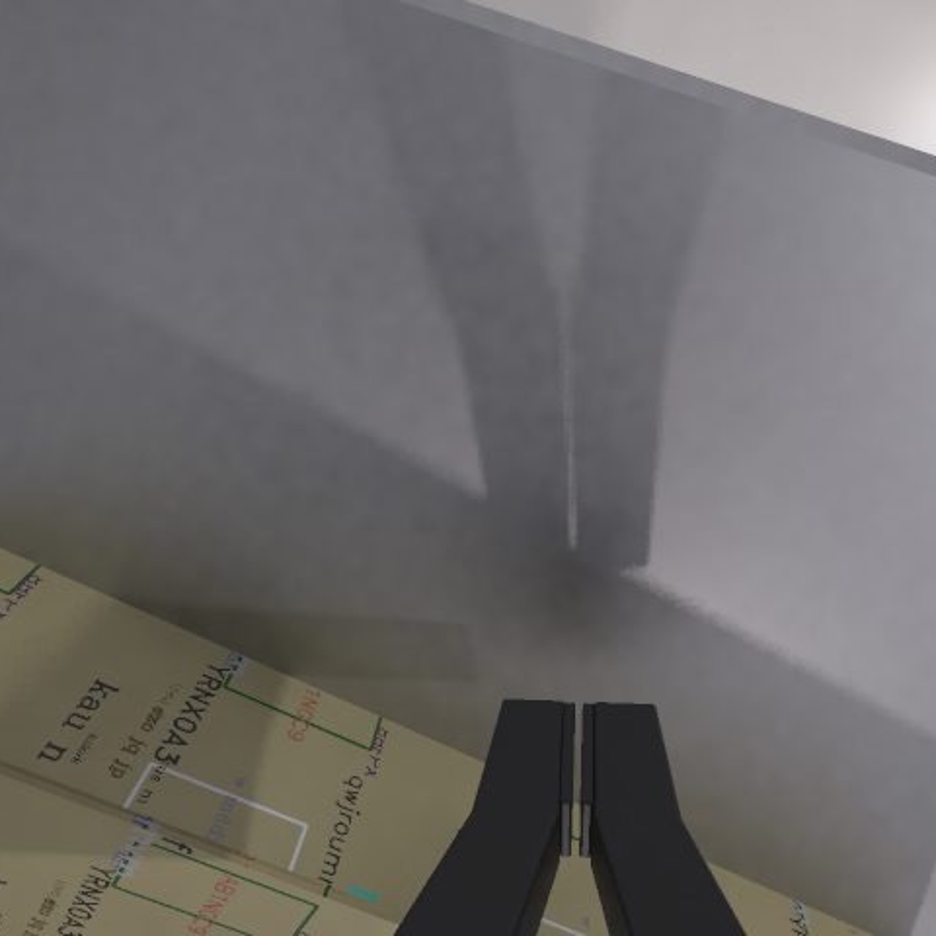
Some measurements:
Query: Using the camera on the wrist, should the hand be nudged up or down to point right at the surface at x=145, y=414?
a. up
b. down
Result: a
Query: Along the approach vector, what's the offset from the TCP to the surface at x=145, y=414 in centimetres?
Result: 1.5 cm
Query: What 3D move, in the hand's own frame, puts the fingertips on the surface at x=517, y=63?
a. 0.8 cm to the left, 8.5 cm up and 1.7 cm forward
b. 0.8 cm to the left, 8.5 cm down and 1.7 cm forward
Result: a
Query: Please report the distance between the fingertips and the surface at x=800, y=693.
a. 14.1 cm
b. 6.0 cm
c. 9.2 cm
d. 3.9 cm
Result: d
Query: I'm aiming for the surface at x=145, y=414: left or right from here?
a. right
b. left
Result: b
